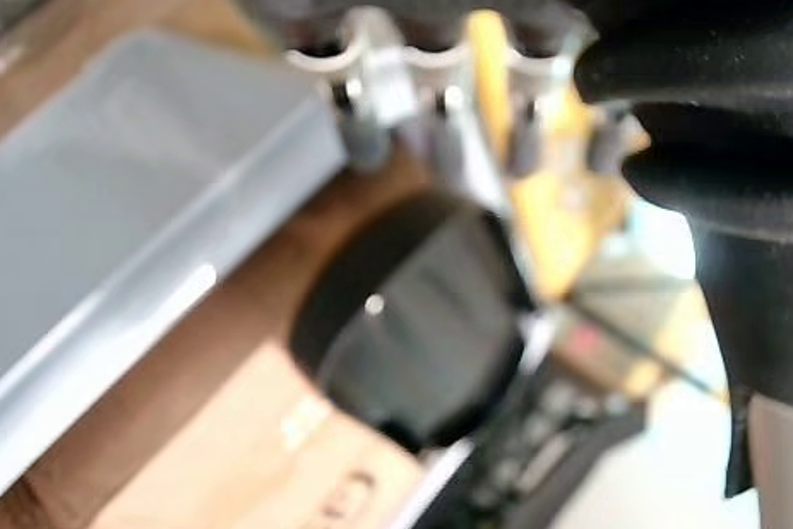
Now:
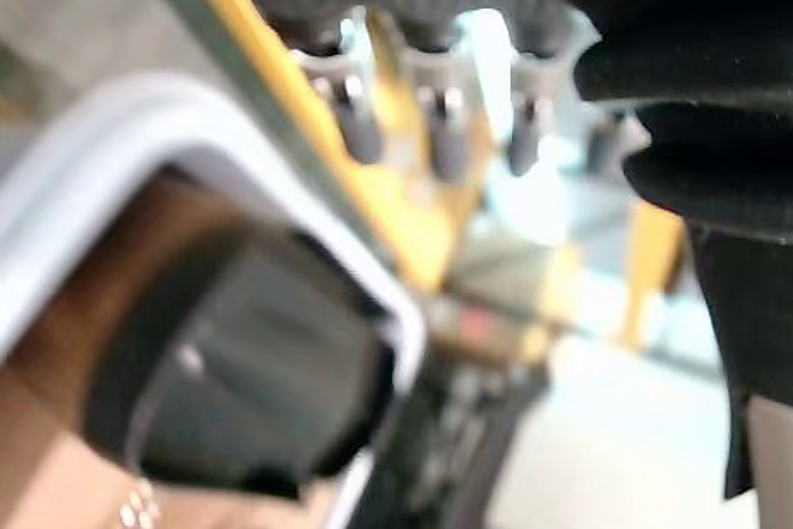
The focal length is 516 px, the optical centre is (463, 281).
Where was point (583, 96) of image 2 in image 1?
on the gripper
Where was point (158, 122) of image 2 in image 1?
hidden
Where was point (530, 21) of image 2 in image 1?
on the gripper
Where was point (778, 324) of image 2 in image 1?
on the gripper
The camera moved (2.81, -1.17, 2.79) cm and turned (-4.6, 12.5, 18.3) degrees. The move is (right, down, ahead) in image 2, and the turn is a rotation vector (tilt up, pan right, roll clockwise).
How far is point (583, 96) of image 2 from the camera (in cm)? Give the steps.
Same point in image 1: it moves with the camera, so can't triangulate
Estimated depth ≈ 7.4 cm
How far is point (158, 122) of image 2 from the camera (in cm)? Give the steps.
Same point in image 1: hidden, so can't triangulate
Estimated depth ≈ 21.3 cm
